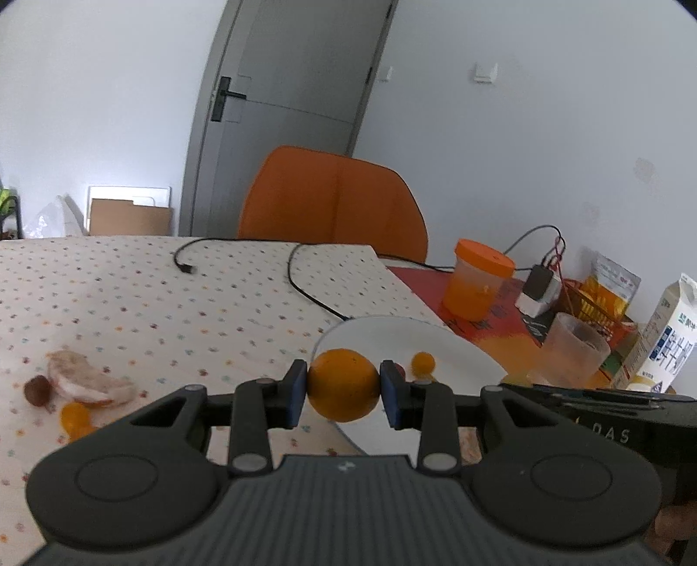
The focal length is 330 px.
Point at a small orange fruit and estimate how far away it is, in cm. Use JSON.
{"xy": [342, 380], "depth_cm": 12.8}
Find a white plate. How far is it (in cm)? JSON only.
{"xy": [378, 338], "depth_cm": 32.4}
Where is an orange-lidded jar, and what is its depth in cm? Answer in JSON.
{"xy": [482, 268], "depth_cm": 44.1}
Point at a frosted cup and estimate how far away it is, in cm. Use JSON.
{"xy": [574, 350], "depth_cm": 28.9}
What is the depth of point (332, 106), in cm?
153.7
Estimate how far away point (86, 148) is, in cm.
108.5
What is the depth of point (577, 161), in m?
0.658
